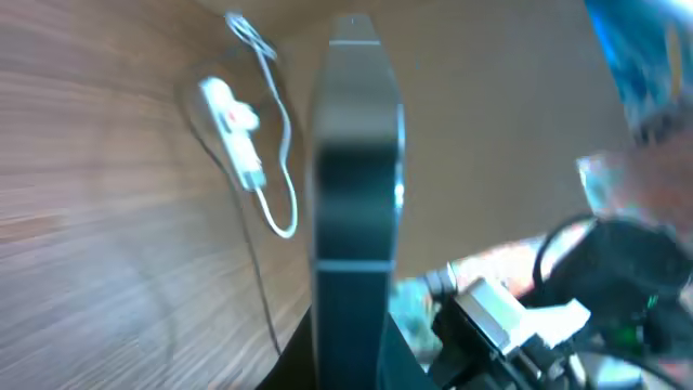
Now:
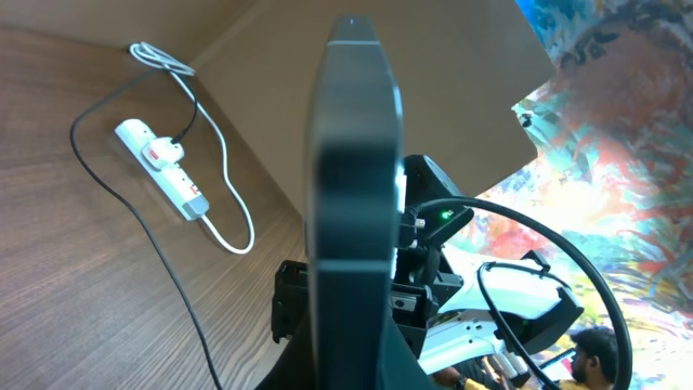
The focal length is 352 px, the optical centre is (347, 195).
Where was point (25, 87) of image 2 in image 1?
[144, 26]
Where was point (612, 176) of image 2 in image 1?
hidden
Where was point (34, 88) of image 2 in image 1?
[150, 29]
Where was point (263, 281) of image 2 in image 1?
[295, 268]
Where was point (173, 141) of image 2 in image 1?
[251, 110]
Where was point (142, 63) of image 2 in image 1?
[234, 34]
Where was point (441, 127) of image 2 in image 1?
[500, 167]
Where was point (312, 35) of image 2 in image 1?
[396, 49]
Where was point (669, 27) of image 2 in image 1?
out of view
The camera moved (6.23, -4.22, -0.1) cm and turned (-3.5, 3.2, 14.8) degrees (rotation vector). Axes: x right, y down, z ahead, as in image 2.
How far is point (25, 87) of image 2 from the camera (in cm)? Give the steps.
In image 1: (144, 26)
Lens distortion: small
Without the rotation = (144, 26) rotated by (3.5, -3.2, -14.8) degrees = (68, 57)
Shift in x = 68 - 25 = 43 px
Pixels from centre = 68 - 347 = -279 px
Depth = (focal length · move right - pixels from centre · move ahead) / shift = (352 · 6.23 - (-279) · (-0.1)) / 43 = (2192.96 - 27.9) / 43 = 2165.06 / 43 = 50.4 cm
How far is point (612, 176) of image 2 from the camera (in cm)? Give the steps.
In image 1: hidden, so can't triangulate
Depth by eye ≈ 230.8 cm
